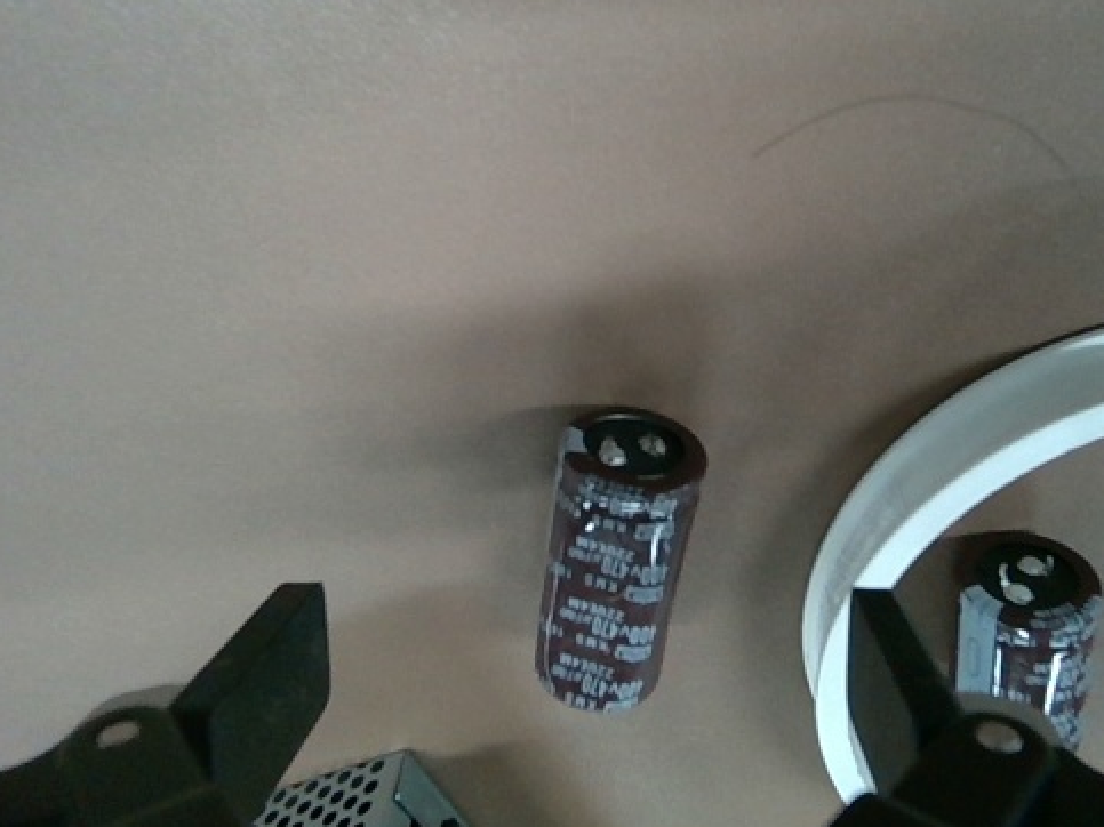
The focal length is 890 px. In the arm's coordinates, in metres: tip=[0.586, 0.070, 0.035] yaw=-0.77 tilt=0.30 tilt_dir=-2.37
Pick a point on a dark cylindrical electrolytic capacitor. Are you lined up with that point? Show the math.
Dark cylindrical electrolytic capacitor: pixel (627, 478)
Where the gripper would land: (592, 578)
Gap right in the image ≈ 0.007 m
Gap up in the image ≈ 0.023 m
Image right, in the arm's axes = (cos(yaw), sin(yaw)) = (cos(-0.77), sin(-0.77)) = (0.718, -0.696)
Image up, in the arm's axes = (-sin(yaw), cos(yaw)) = (0.696, 0.718)
Move = gap right × image right + gap up × image up = 0.007 × (0.718, -0.696) + 0.023 × (0.696, 0.718) = (0.021, 0.012) m
New position = tip + move = (0.586, 0.070) + (0.021, 0.012) = (0.607, 0.082) m
Distance to move = √(0.021² + 0.012²) = 0.024 m
Lined up (within 0.02 m)? 0.024 ≥ 0.02, so no
